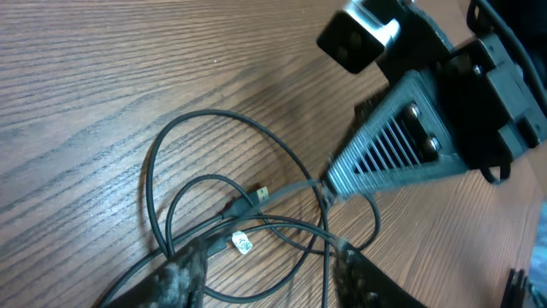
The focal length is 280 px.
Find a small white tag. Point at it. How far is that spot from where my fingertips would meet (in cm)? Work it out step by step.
Where the fingertips would meet: at (271, 253), depth: about 9.5 cm
Small white tag: at (240, 239), depth: about 22.1 cm
Ahead = object depth - fingertip depth = 22.1 - 9.5 = 12.6 cm
Right of the fingertips: about -2.6 cm
Down from the fingertips: about 3.4 cm
Straight-line distance = sqrt(ahead^2 + right^2 + down^2) = sqrt(12.6^2 + (-2.6)^2 + 3.4^2) = 13.3 cm
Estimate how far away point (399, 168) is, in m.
0.153
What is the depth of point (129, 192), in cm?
18.5
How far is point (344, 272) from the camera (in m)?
0.082
